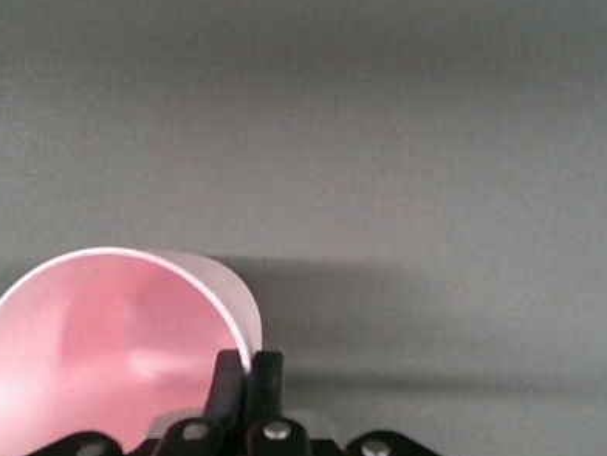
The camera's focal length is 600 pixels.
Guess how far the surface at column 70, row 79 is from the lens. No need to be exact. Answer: Roughly 230mm.
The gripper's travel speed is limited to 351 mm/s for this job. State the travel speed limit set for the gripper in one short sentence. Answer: The gripper's travel speed limit is 351 mm/s.
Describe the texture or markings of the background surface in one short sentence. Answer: The surface looks matte and finely speckled, with no printed pattern.
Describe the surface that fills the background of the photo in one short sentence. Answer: It is a plain grey surface with some soft, darker shadows across it.
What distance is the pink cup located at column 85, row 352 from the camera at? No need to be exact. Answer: Roughly 192mm from the viewpoint.
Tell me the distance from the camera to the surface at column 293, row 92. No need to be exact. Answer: The surface at column 293, row 92 sits about 230mm away.
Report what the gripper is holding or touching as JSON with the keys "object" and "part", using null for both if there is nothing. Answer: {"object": "pink cup", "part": "rim"}
